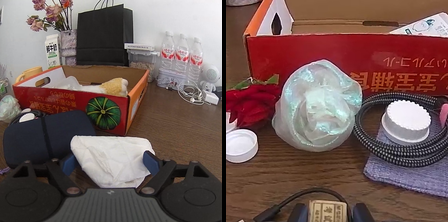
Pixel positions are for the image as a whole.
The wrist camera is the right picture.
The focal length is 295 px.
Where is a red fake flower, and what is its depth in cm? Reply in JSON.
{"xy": [250, 104], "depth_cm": 22.2}
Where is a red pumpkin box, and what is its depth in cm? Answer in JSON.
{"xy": [404, 60], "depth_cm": 24.4}
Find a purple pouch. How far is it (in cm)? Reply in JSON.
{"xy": [443, 174], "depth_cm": 20.2}
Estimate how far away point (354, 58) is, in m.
0.242
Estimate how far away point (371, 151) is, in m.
0.208
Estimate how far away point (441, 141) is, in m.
0.204
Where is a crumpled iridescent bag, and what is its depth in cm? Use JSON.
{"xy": [317, 107], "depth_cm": 19.1}
